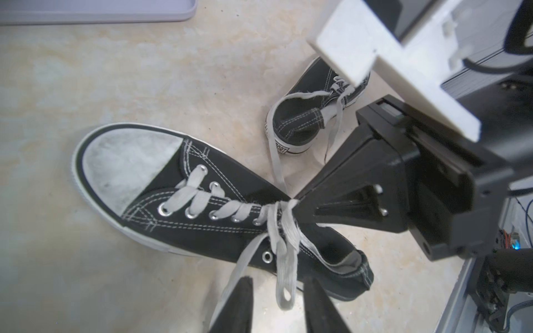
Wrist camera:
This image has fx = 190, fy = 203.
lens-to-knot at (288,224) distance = 14 centimeters
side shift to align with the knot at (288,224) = 1 centimeter to the right
